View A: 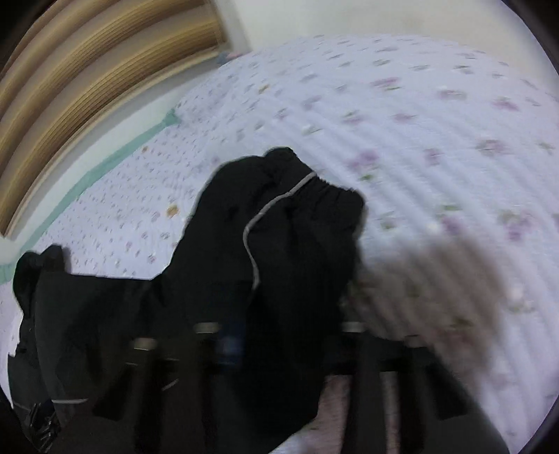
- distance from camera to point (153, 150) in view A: 51.8 centimetres
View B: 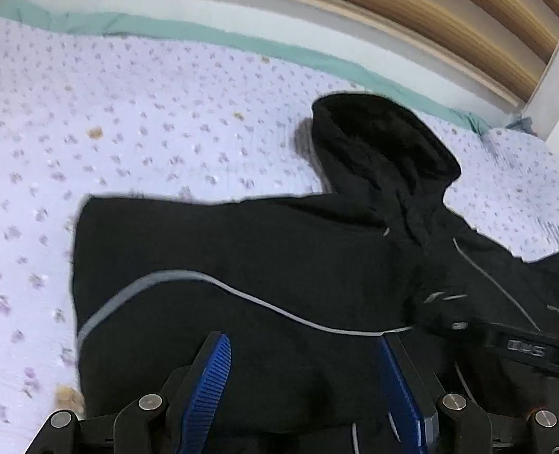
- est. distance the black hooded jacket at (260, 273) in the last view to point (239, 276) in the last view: 1.9 centimetres
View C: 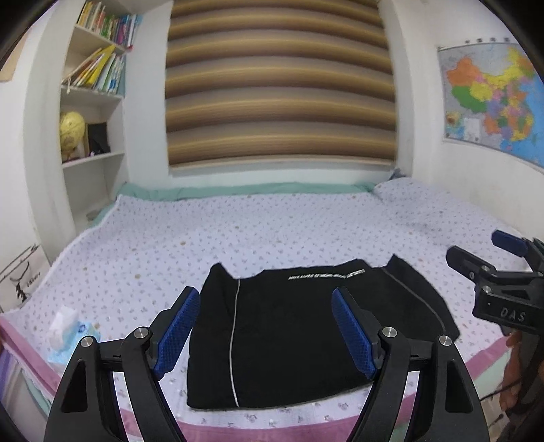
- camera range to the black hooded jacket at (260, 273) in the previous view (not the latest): 25.7 centimetres
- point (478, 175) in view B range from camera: 70.0 centimetres
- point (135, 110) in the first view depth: 55.5 centimetres
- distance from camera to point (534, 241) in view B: 55.6 centimetres
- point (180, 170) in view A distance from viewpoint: 36.9 centimetres
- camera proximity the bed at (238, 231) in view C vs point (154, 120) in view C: the bed at (238, 231) in view C
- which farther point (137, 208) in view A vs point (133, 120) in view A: point (133, 120) in view A
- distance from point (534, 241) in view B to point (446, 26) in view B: 65.5 centimetres
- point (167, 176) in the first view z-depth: 38.1 centimetres
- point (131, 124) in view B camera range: 39.2 centimetres
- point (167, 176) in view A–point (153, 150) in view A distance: 23.3 centimetres
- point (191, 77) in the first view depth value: 57.8 centimetres
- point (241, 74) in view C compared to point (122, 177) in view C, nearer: point (241, 74) in view C
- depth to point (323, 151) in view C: 111.2 centimetres
